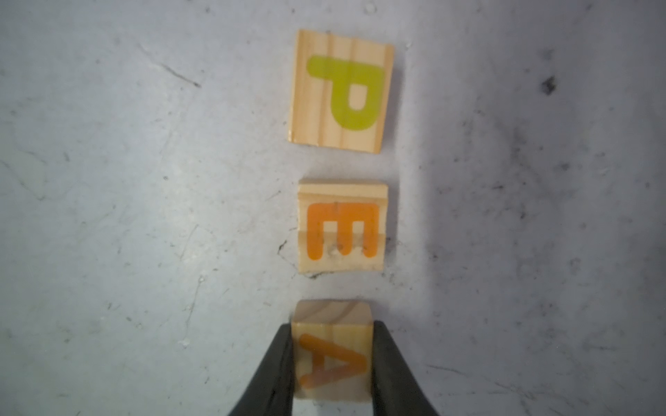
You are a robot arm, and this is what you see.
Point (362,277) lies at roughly 9.8 cm from the camera.
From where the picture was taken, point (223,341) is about 9.9 cm away.
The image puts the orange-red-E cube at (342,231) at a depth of 7.8 cm.
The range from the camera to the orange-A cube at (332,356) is 8.4 cm.
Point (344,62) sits 6.9 cm from the camera.
